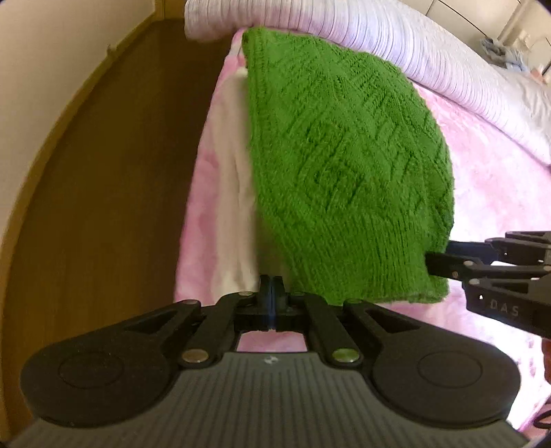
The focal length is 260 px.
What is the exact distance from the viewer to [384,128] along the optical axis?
7.19 inches

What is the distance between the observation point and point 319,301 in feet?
0.31

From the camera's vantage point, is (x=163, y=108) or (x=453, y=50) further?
(x=163, y=108)

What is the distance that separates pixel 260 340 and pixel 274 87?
19.1cm

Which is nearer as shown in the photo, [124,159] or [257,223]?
[257,223]

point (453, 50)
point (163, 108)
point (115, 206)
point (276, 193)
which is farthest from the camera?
point (163, 108)

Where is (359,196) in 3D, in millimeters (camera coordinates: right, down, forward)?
(54, -14, 149)

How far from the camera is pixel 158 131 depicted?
956 millimetres

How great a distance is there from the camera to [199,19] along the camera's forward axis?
38.9cm

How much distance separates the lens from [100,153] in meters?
0.85

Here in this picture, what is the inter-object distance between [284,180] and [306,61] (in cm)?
13.9

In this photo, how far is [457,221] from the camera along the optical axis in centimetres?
29.7

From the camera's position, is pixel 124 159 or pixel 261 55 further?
pixel 124 159

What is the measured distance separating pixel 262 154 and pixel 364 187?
0.216 ft

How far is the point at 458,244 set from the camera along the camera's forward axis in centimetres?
18.4

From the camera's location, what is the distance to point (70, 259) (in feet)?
2.19

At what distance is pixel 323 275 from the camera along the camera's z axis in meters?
0.14

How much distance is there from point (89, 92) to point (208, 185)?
1269 millimetres

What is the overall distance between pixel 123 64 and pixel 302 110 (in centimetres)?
150.1

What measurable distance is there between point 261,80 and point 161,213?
2.474 ft

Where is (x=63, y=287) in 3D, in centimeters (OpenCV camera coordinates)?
(-68.3, 22.2, 62.4)

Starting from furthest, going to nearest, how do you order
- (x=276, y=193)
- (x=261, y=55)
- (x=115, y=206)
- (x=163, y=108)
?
(x=163, y=108), (x=115, y=206), (x=261, y=55), (x=276, y=193)

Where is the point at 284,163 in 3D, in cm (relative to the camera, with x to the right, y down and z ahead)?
(0.8, -3.3, 14.7)
